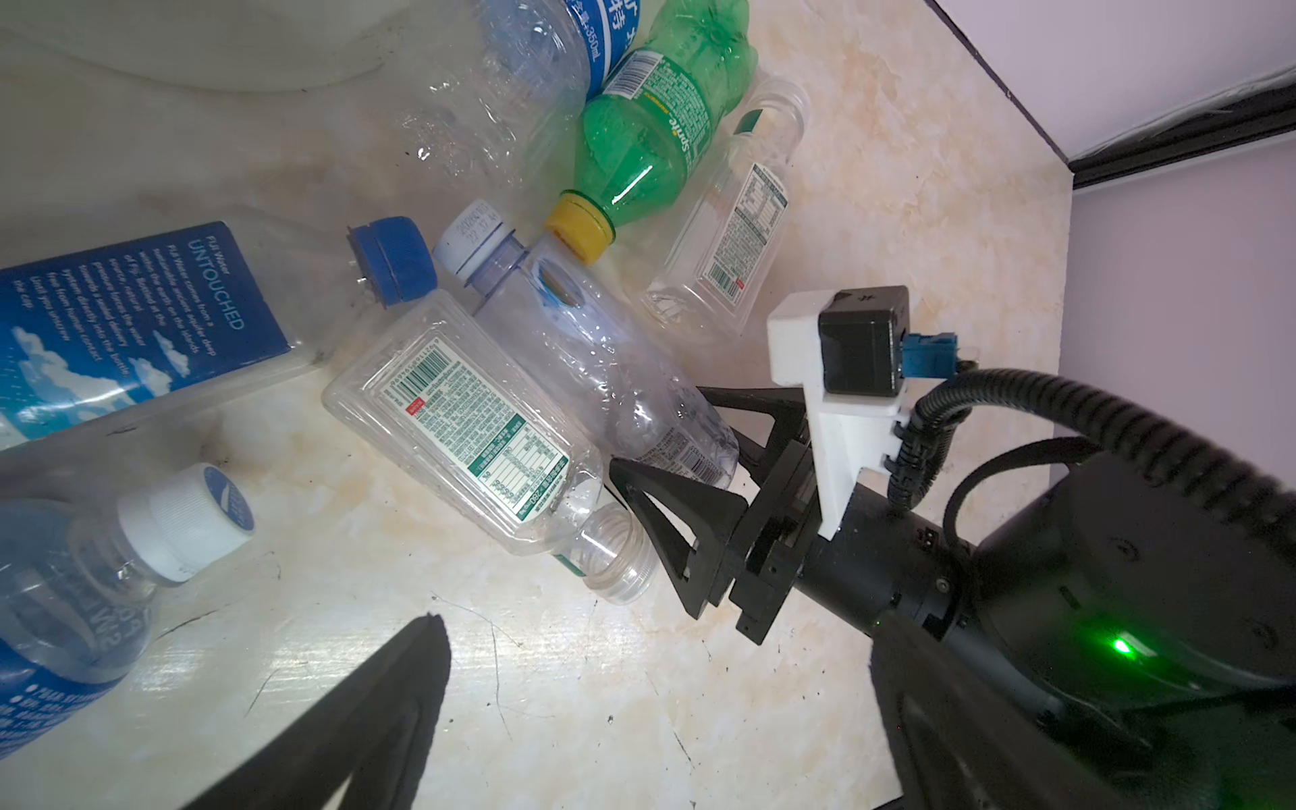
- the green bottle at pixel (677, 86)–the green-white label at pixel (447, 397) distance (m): 0.171
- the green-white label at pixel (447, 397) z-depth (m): 0.166
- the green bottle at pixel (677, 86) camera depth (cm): 21.6
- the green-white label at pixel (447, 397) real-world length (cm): 7.4
